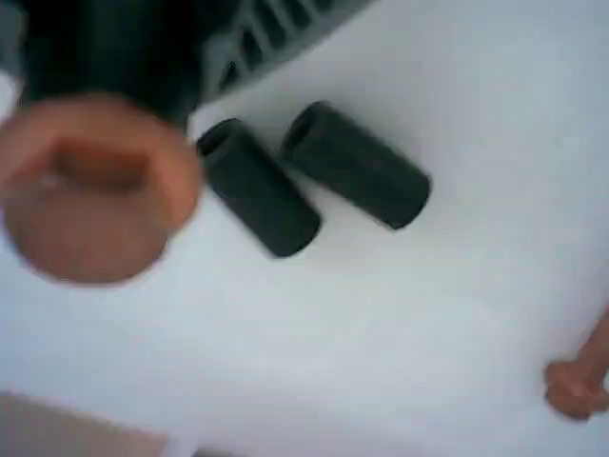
If I'm looking through this camera, how far away is the spot at (x=4, y=386)? Round it.
=> roughly 8 inches
